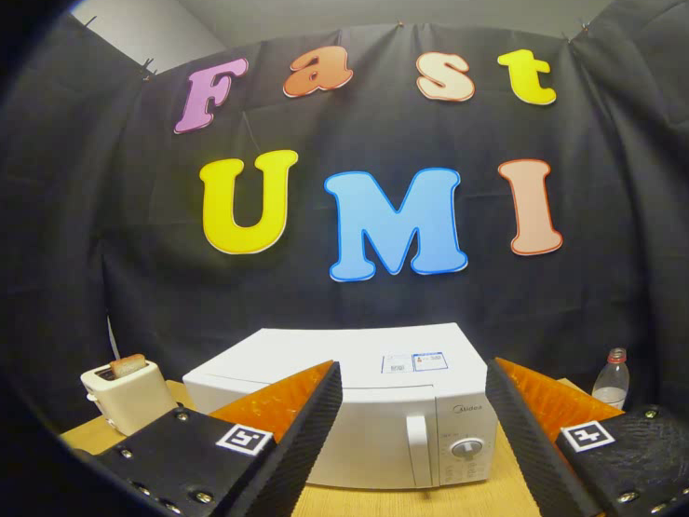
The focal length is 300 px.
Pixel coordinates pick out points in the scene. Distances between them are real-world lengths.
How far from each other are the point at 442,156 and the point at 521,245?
0.34 m

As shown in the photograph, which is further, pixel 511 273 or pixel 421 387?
pixel 511 273

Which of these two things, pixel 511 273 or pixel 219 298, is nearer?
pixel 511 273

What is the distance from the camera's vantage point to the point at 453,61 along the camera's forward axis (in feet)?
2.44

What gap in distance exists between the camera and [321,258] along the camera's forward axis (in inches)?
30.82

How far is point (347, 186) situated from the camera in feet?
2.54

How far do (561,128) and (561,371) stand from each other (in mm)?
824

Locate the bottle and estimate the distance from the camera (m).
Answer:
[612,379], 0.274 m

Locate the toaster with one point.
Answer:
(126,396)

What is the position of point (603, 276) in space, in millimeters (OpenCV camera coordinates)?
(666, 65, 586)

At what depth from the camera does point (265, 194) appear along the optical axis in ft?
2.65

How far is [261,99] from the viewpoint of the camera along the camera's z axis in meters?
0.84

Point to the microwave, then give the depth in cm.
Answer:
[372, 418], 28.3 cm

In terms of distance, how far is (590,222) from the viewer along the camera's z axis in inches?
24.06

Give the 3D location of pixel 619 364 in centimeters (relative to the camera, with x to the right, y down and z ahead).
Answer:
(36.9, 18.6, 27.2)

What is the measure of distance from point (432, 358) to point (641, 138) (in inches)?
32.42

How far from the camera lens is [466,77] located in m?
0.73

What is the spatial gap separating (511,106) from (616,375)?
862 millimetres

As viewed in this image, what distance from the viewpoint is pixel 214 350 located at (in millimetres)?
798
